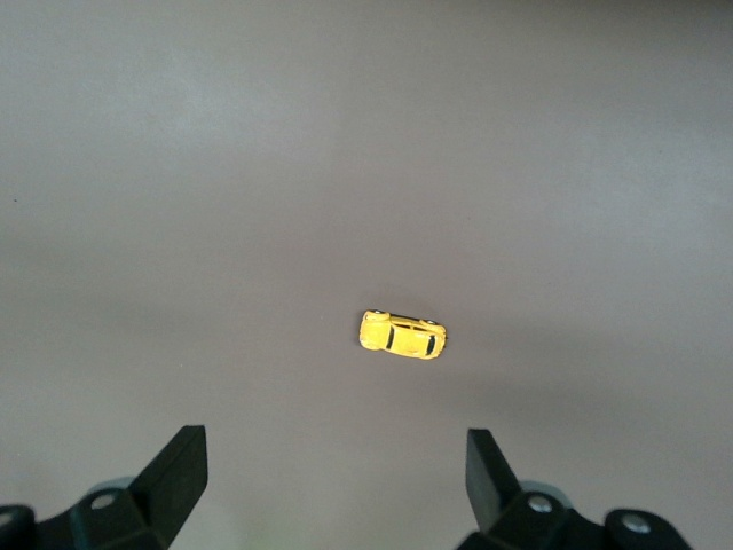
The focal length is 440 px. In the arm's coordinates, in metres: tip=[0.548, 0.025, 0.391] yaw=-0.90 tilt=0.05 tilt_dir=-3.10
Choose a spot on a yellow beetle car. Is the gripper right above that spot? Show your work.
Yellow beetle car: at (408, 337)
Where the gripper would land: (366, 276)
Offset right in the image: about 0.050 m
Offset up in the image: about -0.069 m
Image right, in the arm's axes = (cos(yaw), sin(yaw)) = (cos(-0.90), sin(-0.90)) = (0.622, -0.783)
Image up, in the arm's axes = (-sin(yaw), cos(yaw)) = (0.783, 0.622)
Move = offset right * image right + offset up * image up = 0.050 * (0.622, -0.783) + (-0.069) * (0.783, 0.622) = (-0.023, -0.082) m
Goal = tip + move = (0.548, 0.025) + (-0.023, -0.082) = (0.525, -0.057) m
Distance to move = sqrt((-0.023)^2 + (-0.082)^2) = 0.085 m
Lined up (within 0.02 m)? 0.085 >= 0.02, so no
